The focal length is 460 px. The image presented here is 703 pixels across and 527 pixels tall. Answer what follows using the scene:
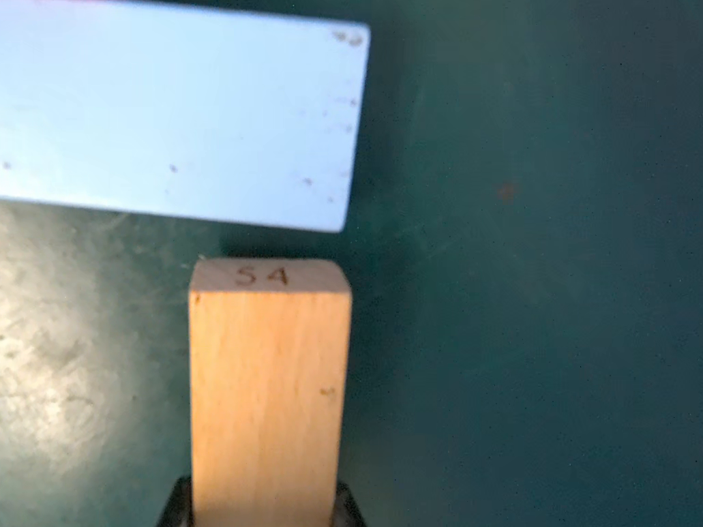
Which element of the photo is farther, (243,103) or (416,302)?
(416,302)

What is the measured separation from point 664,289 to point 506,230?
0.034 meters

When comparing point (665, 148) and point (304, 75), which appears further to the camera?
point (665, 148)

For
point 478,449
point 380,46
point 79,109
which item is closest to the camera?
point 79,109

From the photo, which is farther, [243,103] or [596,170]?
[596,170]

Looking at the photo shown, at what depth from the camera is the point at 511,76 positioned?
0.091 m

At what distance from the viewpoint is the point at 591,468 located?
0.374ft

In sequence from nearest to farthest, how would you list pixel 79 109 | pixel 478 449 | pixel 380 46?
pixel 79 109
pixel 380 46
pixel 478 449

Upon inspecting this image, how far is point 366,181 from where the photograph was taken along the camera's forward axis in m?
0.089

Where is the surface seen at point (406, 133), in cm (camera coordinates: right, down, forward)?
(0.9, -2.2, 8.9)

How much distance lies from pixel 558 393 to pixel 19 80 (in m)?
0.114

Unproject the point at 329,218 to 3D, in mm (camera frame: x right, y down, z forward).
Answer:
(-4, -7, 73)

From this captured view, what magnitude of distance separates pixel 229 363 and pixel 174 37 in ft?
0.152

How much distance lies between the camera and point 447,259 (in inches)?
3.78

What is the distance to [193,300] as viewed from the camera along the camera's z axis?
2.63 inches

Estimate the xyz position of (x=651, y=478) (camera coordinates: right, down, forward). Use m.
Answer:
(0.062, 0.043, 0.118)

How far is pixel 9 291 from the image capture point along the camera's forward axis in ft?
0.251

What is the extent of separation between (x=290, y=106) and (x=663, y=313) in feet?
0.281

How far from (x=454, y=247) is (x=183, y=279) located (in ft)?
0.172

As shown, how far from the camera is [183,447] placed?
9.2 cm

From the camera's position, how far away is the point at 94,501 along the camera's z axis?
0.294ft

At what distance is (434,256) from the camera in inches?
3.76
